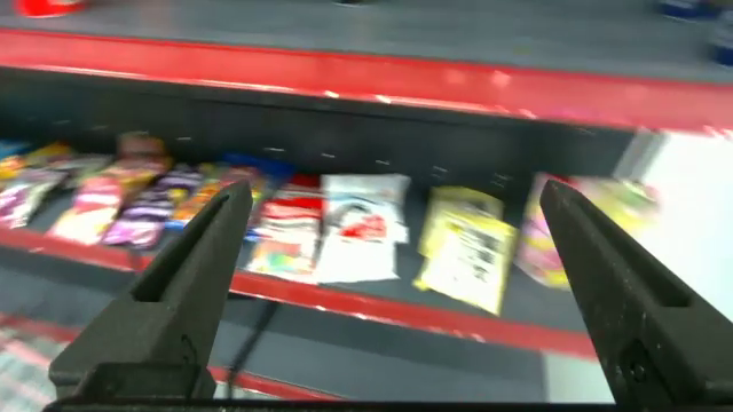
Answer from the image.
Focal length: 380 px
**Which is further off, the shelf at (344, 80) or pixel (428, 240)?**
Pixel (428, 240)

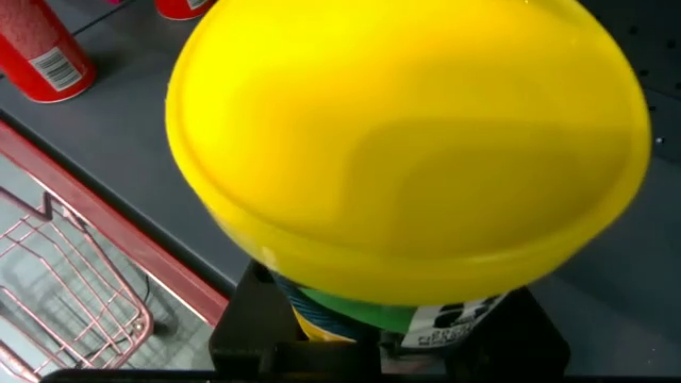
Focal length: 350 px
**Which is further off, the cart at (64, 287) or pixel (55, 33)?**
The cart at (64, 287)

